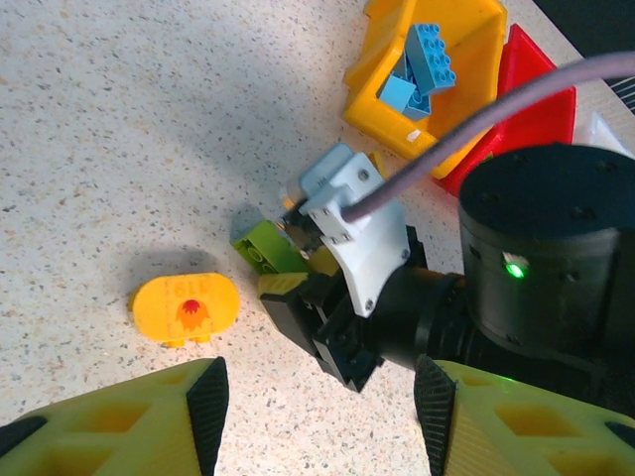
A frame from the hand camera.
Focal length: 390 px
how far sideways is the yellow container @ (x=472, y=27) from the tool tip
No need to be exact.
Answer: 0.15 m to the right
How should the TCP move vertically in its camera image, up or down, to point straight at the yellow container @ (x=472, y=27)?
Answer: up
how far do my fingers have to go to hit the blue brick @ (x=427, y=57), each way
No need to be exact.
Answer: 0.10 m to the right / 0.06 m up / 0.33 m forward
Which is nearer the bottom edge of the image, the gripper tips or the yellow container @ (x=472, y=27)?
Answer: the gripper tips
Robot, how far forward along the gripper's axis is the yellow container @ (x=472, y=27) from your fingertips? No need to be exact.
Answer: about 0.39 m
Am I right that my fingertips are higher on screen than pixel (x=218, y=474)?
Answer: yes
